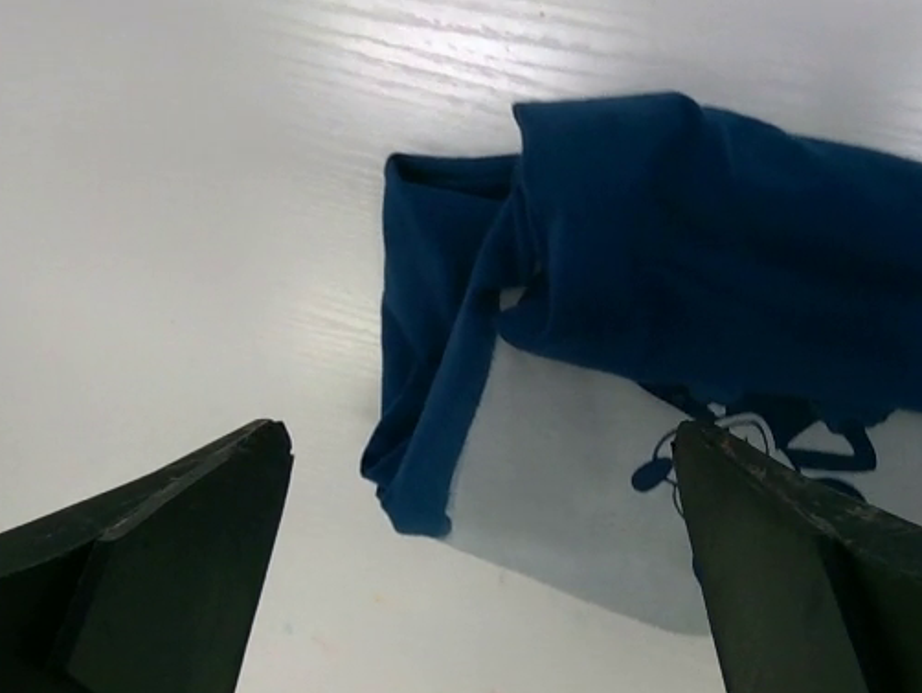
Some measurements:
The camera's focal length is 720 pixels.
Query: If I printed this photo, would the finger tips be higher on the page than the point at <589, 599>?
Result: Yes.
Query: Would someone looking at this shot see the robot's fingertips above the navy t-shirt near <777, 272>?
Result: No.
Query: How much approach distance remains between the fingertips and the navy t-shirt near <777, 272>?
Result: 64 mm forward.
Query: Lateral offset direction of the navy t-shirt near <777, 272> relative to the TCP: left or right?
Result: Pretty sure it's right.
